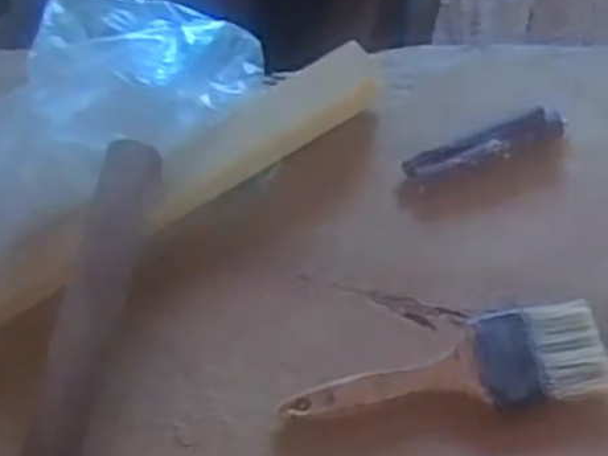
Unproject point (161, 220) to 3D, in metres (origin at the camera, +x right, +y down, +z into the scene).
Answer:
(-0.088, -0.005, 0.587)

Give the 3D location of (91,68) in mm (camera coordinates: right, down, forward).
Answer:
(-131, -100, 593)

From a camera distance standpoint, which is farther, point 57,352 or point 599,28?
point 599,28

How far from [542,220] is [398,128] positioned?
114 mm

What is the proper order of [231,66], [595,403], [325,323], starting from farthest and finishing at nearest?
[231,66], [325,323], [595,403]

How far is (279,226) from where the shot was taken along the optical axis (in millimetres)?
584

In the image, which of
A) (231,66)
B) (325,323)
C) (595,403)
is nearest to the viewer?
(595,403)

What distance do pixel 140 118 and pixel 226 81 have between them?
2.47 inches

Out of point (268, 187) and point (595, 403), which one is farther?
point (268, 187)

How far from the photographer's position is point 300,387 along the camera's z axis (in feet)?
1.793

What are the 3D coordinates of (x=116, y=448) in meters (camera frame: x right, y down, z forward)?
(-0.105, 0.126, 0.535)

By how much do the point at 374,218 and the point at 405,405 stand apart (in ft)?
0.411

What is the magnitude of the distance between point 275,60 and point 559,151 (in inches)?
17.51

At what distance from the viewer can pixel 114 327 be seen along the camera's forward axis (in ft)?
1.804

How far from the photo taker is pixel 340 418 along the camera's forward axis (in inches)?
20.61

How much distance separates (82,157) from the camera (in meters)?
0.606

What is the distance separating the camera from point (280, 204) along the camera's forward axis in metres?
0.591

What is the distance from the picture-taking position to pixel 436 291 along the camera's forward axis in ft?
1.835

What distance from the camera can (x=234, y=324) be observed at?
0.561m

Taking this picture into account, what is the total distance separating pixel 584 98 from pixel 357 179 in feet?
0.527

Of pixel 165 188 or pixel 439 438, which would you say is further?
pixel 165 188

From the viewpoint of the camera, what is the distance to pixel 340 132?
0.617 metres

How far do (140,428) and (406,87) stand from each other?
0.941 feet
